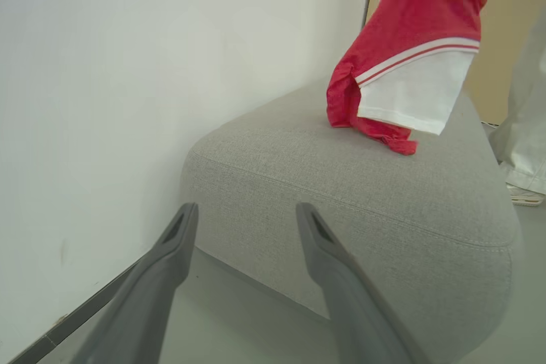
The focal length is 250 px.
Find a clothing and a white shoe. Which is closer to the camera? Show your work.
Clothing: pixel (402, 67), depth ≈ 33.0 cm
White shoe: pixel (526, 197), depth ≈ 81.0 cm
Compare the depths: 33.0 < 81.0
Closer: clothing
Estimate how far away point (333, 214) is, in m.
0.325
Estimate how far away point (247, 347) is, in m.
0.464
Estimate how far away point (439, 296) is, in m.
0.276
